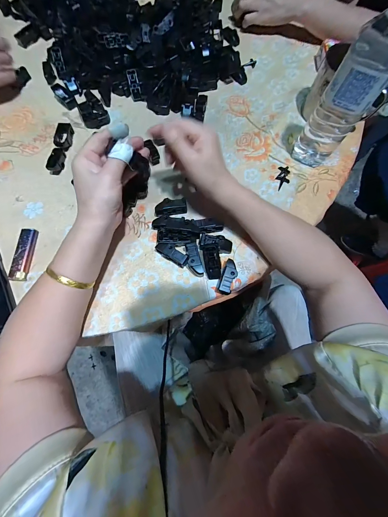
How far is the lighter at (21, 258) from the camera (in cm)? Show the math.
Edge pixels: (30, 229), (16, 281)
Physical span ≈ 8.0 cm
Apparent span = √((30 − 16)² + (281 − 229)²) = 54 px
Focal length ≈ 220 px
Depth = focal length × physical span ÷ apparent span = 220 × 8.0 ÷ 54 = 32.6 cm
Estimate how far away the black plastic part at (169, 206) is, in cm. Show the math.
Edge pixels: (154, 207), (186, 205)
Physical span ≈ 5.0 cm
Apparent span = √((186 − 154)² + (207 − 205)²) = 32 px
Depth = focal length × physical span ÷ apparent span = 220 × 5.0 ÷ 32 = 34.4 cm
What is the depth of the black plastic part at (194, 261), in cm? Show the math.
Edge pixels: (189, 243), (198, 276)
Physical span ≈ 5.0 cm
Apparent span = √((198 − 189)² + (276 − 243)²) = 34 px
Depth = focal length × physical span ÷ apparent span = 220 × 5.0 ÷ 34 = 32.4 cm
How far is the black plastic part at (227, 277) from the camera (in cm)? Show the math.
Edge pixels: (233, 260), (220, 293)
Physical span ≈ 5.1 cm
Apparent span = √((233 − 220)² + (293 − 260)²) = 35 px
Depth = focal length × physical span ÷ apparent span = 220 × 5.1 ÷ 35 = 32.1 cm
